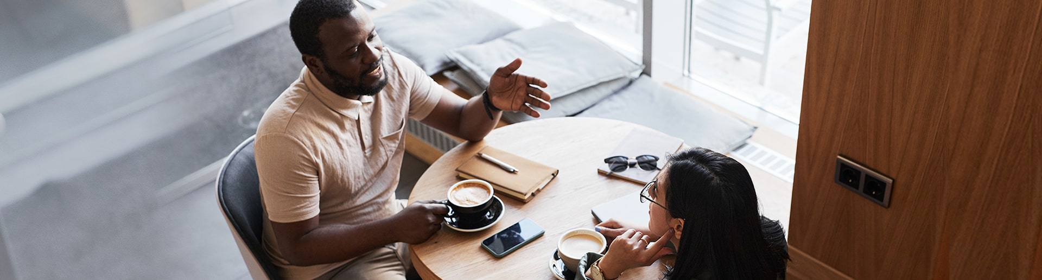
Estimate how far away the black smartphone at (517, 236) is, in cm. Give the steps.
Edge pixels: (487, 252), (539, 225)
True size across the line of sight ≈ 13.3 cm
Apparent size = sqrt((539 - 487)^2 + (252 - 225)^2) = 59 px
Focal length ≈ 790 px
Distance = focal length * true size / apparent size = 790 * 13.3 / 59 = 178.1 cm
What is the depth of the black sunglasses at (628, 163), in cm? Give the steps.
Edge pixels: (603, 161), (660, 158)
True size across the line of sight ≈ 14.6 cm
Apparent size = sqrt((660 - 603)^2 + (161 - 158)^2) = 57 px
Distance = focal length * true size / apparent size = 790 * 14.6 / 57 = 202.4 cm
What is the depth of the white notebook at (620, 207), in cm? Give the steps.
Edge pixels: (590, 209), (648, 213)
True size across the line of sight ≈ 13.7 cm
Apparent size = sqrt((648 - 590)^2 + (213 - 209)^2) = 58 px
Distance = focal length * true size / apparent size = 790 * 13.7 / 58 = 186.6 cm
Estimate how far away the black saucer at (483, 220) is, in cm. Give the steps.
Edge pixels: (444, 224), (504, 206)
True size across the line of sight ≈ 14.9 cm
Apparent size = sqrt((504 - 444)^2 + (224 - 206)^2) = 63 px
Distance = focal length * true size / apparent size = 790 * 14.9 / 63 = 186.8 cm
